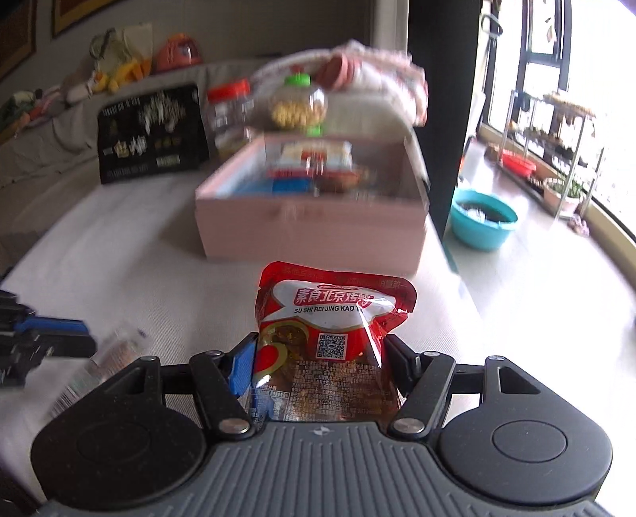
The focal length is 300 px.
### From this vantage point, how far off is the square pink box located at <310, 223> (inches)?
I'd estimate 9.1 in.

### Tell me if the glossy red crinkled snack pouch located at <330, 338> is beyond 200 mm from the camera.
nope

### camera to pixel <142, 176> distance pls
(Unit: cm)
Close to 45.7 cm.

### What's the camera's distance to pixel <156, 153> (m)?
Pixel <156, 153> sits about 0.440 m away.

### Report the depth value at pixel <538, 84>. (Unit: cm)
Depth: 179.9 cm.

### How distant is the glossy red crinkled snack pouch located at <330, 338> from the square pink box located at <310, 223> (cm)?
That's roughly 13.0 cm.

